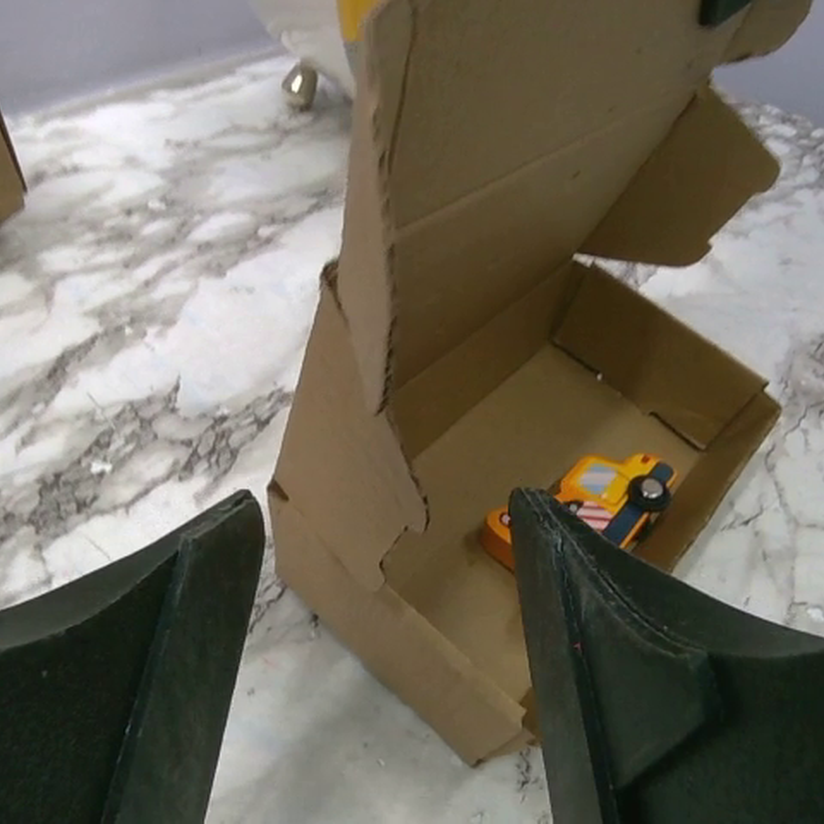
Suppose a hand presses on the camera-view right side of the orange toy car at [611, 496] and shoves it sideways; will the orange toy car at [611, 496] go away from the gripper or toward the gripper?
toward the gripper
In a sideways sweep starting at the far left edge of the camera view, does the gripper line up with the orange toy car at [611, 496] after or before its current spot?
after
